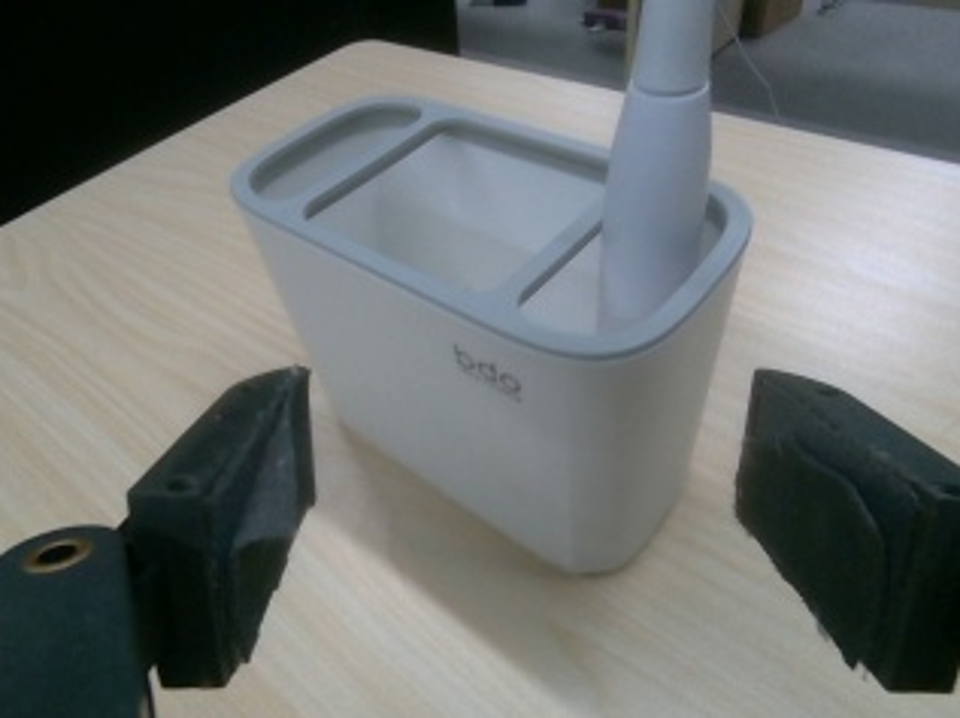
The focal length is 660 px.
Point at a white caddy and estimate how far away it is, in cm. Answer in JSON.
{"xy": [492, 346], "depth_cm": 15.2}
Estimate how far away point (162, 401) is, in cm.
30.3
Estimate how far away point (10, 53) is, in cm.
76.2
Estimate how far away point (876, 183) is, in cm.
35.3
